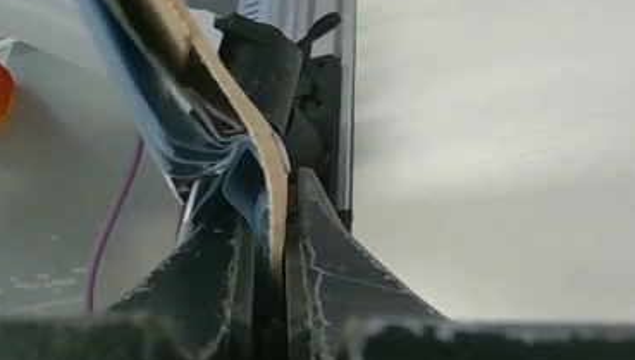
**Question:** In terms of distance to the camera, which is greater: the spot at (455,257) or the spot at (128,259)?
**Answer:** the spot at (128,259)

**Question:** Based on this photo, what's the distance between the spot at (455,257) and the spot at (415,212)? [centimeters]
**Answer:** 4.6cm

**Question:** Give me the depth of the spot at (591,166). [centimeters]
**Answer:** 50.2cm

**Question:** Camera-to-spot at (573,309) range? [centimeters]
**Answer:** 46.7cm

